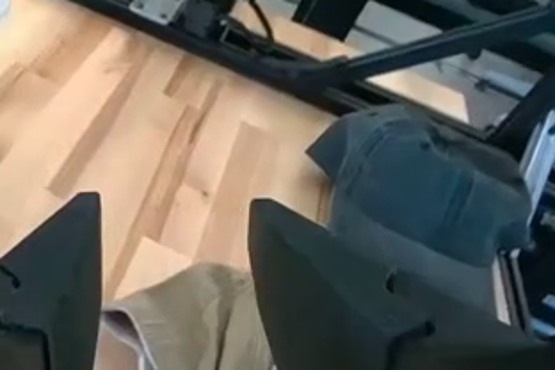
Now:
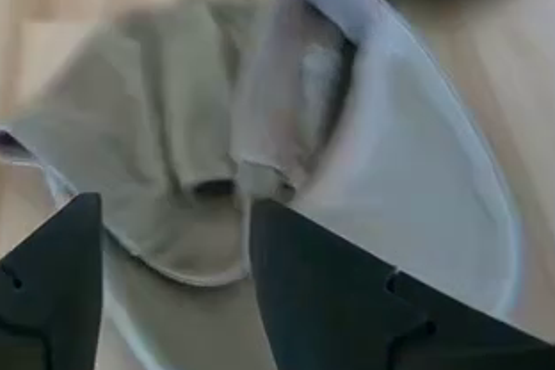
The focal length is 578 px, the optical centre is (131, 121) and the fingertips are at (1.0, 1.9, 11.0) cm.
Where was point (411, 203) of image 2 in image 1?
out of view
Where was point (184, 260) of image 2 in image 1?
out of view
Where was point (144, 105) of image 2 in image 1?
[213, 337]
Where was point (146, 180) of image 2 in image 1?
out of view
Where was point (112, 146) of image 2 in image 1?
[181, 354]
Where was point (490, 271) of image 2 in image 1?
out of view
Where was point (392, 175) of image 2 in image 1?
out of view
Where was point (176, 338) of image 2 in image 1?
out of view
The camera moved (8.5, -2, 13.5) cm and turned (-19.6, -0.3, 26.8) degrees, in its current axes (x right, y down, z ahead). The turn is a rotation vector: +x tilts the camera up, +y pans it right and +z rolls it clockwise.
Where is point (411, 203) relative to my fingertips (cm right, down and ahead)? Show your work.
Match in image 1: out of view, so can't triangulate
Depth by eye: about 24.5 cm
Right of the camera = (x - centre x) * depth / focal length = (411 - 131) * 24.5 / 578 = 11.9 cm
Down from the camera = (y - centre y) * depth / focal length = (203 - 121) * 24.5 / 578 = 3.5 cm
Offset = (right, down, depth) - fingertips = (11.9, 3.5, 24.5) - (1.0, 1.9, 11.0) = (10.9, 1.6, 13.5) cm
Between the fingers? no
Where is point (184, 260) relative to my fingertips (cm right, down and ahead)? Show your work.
Match in image 1: out of view, so can't triangulate
Depth by eye: about 25.2 cm
Right of the camera = (x - centre x) * depth / focal length = (184 - 131) * 25.2 / 578 = 2.3 cm
Down from the camera = (y - centre y) * depth / focal length = (260 - 121) * 25.2 / 578 = 6.1 cm
Offset = (right, down, depth) - fingertips = (2.3, 6.1, 25.2) - (1.0, 1.9, 11.0) = (1.3, 4.2, 14.2) cm
Between the fingers? no
